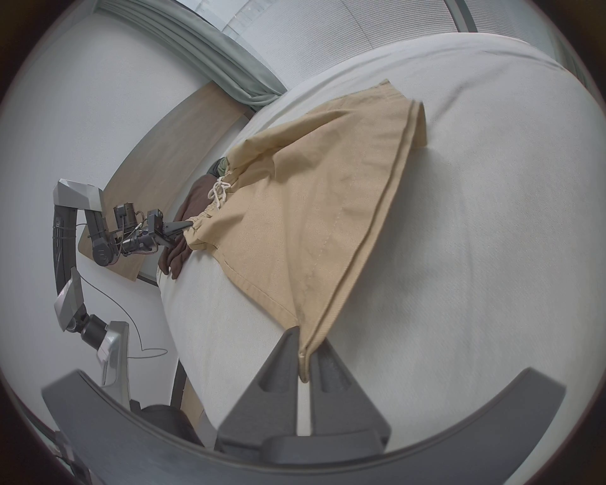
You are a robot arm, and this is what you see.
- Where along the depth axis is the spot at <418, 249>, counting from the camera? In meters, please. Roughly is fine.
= 0.09
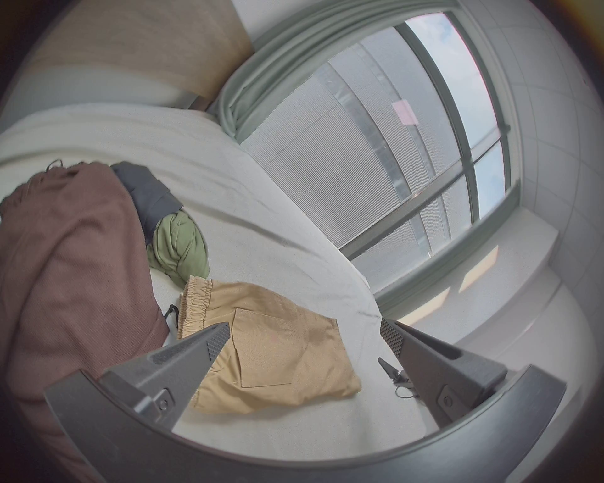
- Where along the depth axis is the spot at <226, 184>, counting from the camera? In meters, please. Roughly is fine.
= 0.50
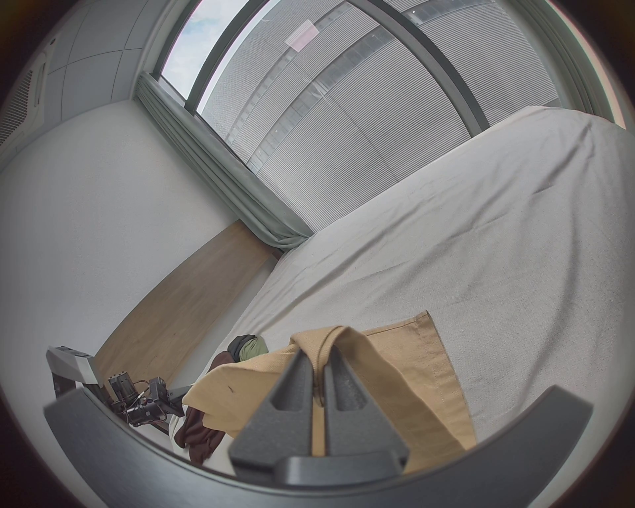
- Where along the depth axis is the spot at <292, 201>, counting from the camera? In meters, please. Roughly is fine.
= 1.28
